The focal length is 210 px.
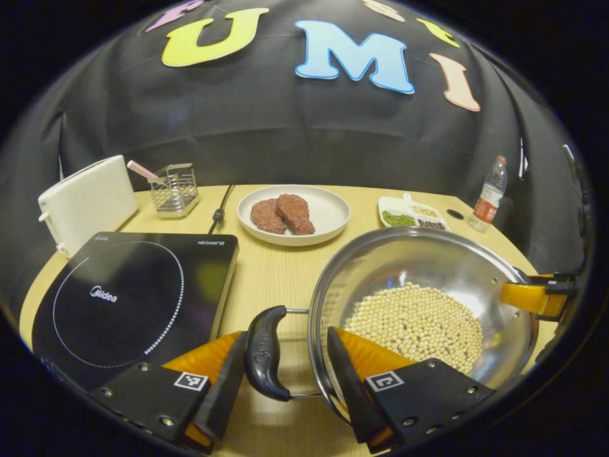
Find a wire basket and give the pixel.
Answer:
(174, 189)

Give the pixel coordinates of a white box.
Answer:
[87,202]

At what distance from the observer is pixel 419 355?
14.8 cm

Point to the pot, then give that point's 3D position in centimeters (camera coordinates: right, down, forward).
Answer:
(441, 266), at (19.9, 6.0, 23.9)

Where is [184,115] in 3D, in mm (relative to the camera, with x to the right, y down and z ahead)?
(-340, -378, 426)

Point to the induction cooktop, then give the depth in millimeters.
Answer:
(131,298), 136 millimeters

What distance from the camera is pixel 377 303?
21.7cm

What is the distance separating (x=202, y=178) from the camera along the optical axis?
560 mm

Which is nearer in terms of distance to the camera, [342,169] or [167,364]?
[167,364]

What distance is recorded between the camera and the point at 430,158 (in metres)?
0.57

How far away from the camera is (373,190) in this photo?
57.4cm

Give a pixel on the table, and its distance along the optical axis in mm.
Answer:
(270, 273), 269 mm

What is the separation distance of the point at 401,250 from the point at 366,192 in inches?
13.91

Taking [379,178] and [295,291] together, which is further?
[379,178]

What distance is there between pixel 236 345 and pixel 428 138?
2.518 feet

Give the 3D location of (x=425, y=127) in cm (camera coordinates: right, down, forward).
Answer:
(41.2, -38.3, 51.0)

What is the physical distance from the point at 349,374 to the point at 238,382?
0.06 meters

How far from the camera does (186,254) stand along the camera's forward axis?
7.99 inches

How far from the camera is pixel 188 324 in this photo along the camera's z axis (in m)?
0.13

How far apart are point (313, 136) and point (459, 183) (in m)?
0.60

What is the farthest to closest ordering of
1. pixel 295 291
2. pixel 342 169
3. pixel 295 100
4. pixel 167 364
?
pixel 342 169 > pixel 295 100 > pixel 295 291 > pixel 167 364

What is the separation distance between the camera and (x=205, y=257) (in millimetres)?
205

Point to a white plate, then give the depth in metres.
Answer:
(327,212), 0.417 metres
